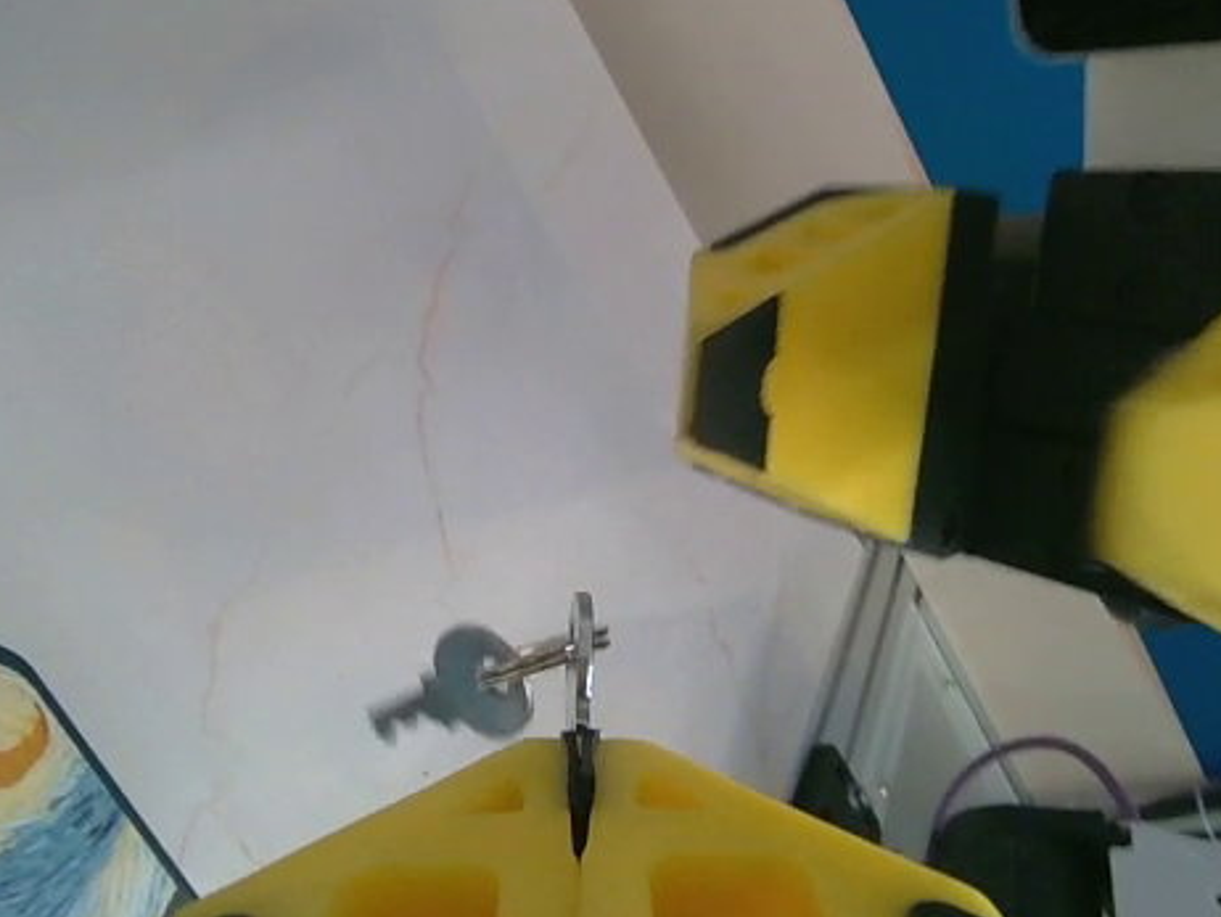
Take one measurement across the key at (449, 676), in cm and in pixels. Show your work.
True size ≈ 3.3 cm
Edges: (448, 630), (452, 725)
Apparent size = √((452 - 448)² + (725 - 630)²) = 95 px
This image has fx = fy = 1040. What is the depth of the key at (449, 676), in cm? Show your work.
Distance = focal length · true size / apparent size = 1040 · 3.3 / 95 = 36.1 cm
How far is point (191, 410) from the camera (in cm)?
32.0
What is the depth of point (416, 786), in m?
0.347
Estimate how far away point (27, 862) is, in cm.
17.9
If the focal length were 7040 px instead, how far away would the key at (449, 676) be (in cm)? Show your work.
Distance = focal length · true size / apparent size = 7040 · 3.3 / 95 = 244.5 cm
